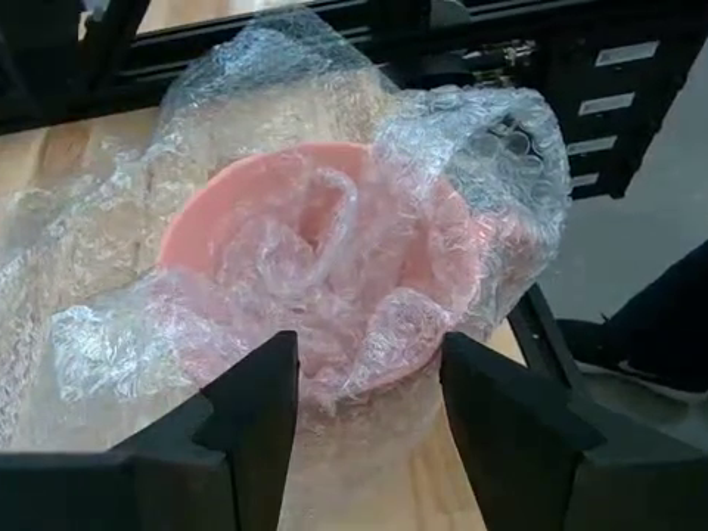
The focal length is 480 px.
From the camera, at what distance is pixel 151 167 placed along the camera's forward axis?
0.297 m

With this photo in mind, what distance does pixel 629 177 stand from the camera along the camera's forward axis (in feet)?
1.484

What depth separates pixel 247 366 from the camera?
0.083 metres

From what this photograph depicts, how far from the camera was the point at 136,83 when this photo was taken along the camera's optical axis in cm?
33.6

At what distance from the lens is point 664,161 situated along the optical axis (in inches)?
47.25

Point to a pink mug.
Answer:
(326,266)

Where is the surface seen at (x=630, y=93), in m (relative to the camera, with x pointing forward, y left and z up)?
(0.388, -0.219, 0.136)

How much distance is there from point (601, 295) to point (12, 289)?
100.5 centimetres

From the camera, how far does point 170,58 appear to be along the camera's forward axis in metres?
0.348

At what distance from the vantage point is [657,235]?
3.511ft

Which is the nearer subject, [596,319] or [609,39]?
[609,39]

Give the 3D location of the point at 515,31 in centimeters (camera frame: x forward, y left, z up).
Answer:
(35.1, -11.6, 16.9)

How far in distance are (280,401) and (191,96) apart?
29.7cm

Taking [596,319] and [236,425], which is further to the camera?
[596,319]

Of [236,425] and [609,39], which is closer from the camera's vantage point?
[236,425]

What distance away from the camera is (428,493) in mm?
186

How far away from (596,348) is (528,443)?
0.881 metres

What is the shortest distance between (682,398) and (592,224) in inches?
16.09
